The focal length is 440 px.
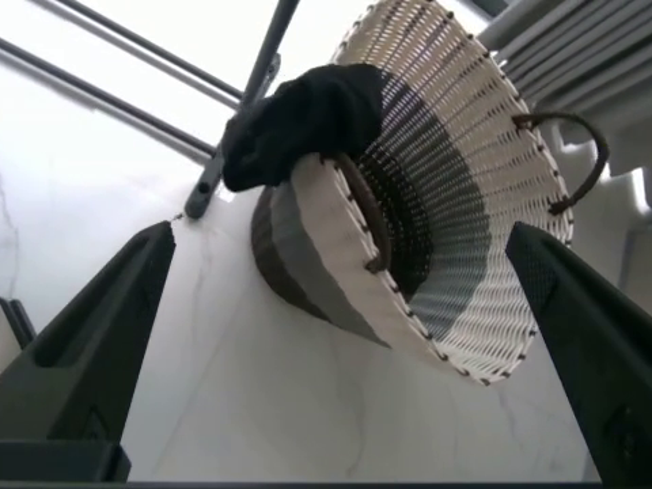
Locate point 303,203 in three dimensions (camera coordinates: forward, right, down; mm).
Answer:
(579, -30, -55)

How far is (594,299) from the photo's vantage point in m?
0.17

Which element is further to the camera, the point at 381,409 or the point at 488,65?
the point at 381,409

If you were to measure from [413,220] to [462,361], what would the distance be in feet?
1.15

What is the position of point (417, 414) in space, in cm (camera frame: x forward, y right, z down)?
(101.6, 20.9, 39.1)

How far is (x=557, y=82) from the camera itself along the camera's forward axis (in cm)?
109.4

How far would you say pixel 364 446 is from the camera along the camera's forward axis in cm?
96.2

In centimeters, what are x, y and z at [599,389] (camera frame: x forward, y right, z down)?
(15.1, 9.2, 4.9)

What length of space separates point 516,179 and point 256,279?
20.89 inches

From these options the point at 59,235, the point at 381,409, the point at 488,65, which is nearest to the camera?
the point at 488,65

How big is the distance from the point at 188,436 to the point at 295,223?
1.631 feet

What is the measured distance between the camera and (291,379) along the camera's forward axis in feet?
3.03

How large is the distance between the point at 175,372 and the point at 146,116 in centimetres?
51.9

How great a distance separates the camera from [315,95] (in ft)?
1.41

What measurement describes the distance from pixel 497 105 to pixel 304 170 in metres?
0.32

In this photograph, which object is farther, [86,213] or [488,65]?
[86,213]

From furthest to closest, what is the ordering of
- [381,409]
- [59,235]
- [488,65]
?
[381,409]
[59,235]
[488,65]

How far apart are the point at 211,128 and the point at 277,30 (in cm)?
36.0

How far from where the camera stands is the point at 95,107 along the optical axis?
0.84 m

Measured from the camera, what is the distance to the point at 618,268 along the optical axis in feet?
4.34

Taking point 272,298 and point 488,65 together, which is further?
point 272,298

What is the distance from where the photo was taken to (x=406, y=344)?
579 millimetres

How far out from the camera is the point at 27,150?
2.572 feet
